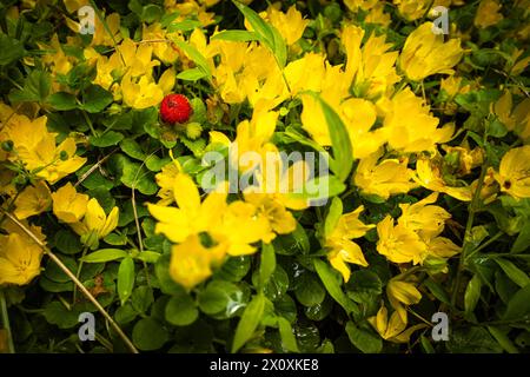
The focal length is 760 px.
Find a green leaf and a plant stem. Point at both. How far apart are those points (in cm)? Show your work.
Green leaf: pixel (338, 143), depth ≈ 23.9 cm
Plant stem: pixel (468, 235), depth ≈ 27.5 cm
Difference in the image plane ≈ 5.9 cm
Depth difference = 27.5 - 23.9 = 3.6 cm
Straight-line distance = √(difference in the image plane² + depth difference²) = √(5.9² + 3.6²) = 6.9 cm
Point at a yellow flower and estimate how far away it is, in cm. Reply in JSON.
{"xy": [210, 218], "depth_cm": 23.5}
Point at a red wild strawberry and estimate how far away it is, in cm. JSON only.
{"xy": [174, 108], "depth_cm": 28.4}
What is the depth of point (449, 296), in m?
0.272
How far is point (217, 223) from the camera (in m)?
0.234
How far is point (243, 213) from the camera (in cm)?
23.4
